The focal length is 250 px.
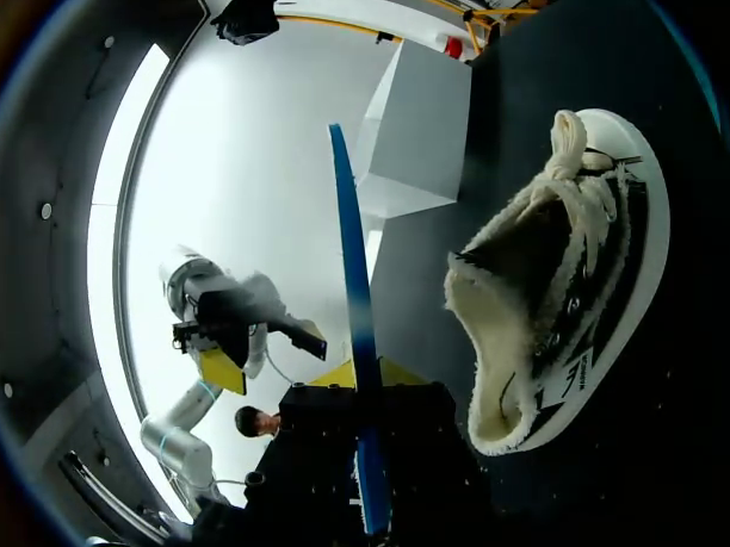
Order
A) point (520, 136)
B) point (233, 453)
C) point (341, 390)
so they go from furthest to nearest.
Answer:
point (233, 453)
point (520, 136)
point (341, 390)

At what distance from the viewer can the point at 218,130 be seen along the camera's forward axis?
4.282 ft

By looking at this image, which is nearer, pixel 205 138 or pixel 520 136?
pixel 520 136

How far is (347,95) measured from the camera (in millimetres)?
1403

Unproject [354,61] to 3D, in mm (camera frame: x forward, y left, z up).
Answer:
(1336, 82, 1526)

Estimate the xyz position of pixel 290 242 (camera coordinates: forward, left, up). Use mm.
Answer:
(1555, 476, 197)

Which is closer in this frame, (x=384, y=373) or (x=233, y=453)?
(x=384, y=373)

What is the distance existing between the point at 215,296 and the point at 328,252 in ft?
4.575

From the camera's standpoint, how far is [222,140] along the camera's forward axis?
4.354 ft

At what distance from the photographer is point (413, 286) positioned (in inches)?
18.08

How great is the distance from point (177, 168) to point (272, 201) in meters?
0.817

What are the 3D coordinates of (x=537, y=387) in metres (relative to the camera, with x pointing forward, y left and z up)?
(0.089, -0.081, -0.054)

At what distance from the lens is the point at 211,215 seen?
1424 mm

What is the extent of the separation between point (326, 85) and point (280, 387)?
2.160 metres

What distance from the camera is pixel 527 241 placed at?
106 mm

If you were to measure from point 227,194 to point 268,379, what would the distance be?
1.296 m

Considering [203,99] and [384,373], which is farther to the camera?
[203,99]

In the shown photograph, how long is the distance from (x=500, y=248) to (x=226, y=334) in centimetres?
26.7

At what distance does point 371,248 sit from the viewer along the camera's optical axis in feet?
4.962

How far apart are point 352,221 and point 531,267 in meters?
0.082

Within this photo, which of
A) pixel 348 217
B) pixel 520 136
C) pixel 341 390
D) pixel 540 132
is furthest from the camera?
pixel 520 136

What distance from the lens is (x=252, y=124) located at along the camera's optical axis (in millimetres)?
1345

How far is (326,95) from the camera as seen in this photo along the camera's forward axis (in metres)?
1.381
